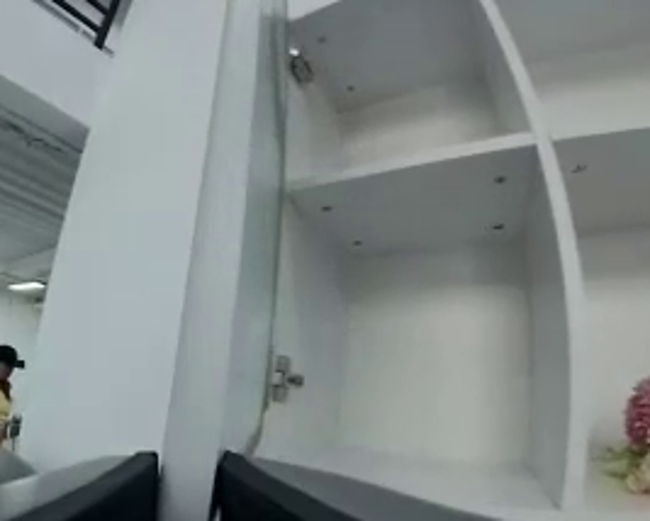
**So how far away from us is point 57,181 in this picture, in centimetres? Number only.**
197.7

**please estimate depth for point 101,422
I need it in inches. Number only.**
30.0

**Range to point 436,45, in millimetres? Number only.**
590

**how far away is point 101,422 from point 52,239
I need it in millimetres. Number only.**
2965

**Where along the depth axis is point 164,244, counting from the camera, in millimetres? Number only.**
866

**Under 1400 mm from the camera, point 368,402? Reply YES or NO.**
YES

